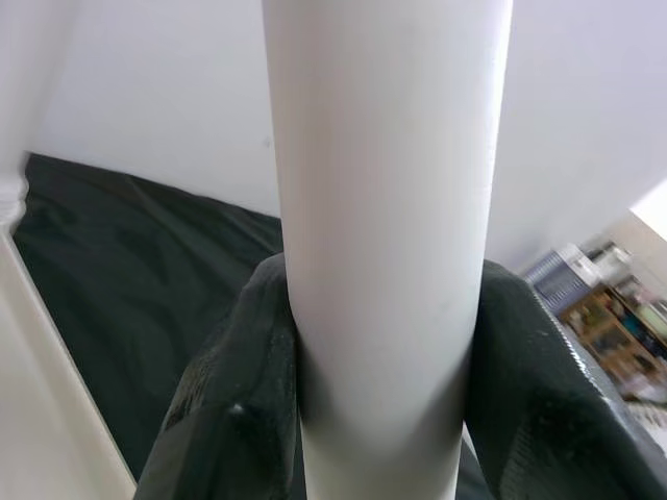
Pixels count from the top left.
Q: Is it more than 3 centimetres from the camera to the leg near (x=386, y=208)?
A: Yes.
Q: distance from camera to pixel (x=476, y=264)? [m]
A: Around 0.06 metres.
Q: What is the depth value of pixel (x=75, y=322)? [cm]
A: Around 29 centimetres.
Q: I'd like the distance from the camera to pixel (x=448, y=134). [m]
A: Around 0.06 metres.
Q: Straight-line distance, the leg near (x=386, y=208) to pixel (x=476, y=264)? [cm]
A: Around 2 centimetres.
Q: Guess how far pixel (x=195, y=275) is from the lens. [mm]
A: Around 400 millimetres.
